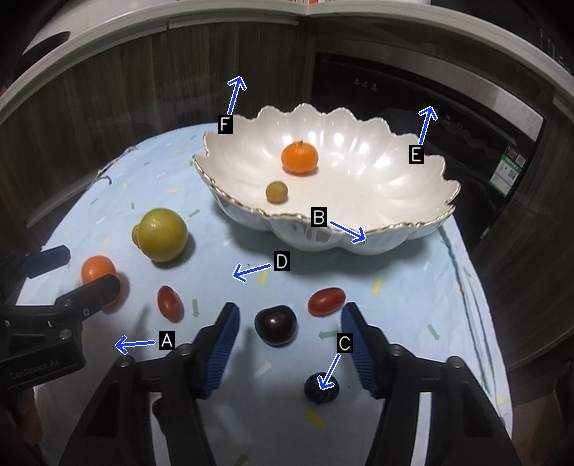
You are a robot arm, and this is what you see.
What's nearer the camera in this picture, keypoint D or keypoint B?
keypoint B
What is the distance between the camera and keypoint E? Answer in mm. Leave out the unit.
293
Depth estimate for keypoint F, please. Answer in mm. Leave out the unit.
452
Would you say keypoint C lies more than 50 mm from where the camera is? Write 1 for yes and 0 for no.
1
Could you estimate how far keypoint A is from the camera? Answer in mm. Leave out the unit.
125
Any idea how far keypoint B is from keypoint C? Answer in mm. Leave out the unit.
96
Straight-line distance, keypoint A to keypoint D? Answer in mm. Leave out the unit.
121
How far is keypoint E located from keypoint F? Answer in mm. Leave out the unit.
469
